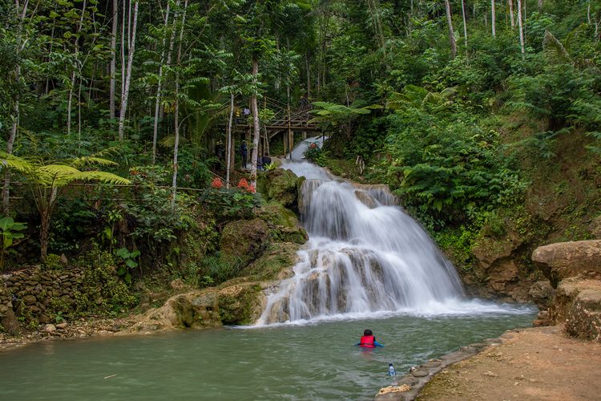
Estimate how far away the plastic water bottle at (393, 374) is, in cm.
547.7
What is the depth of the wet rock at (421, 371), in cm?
499.6
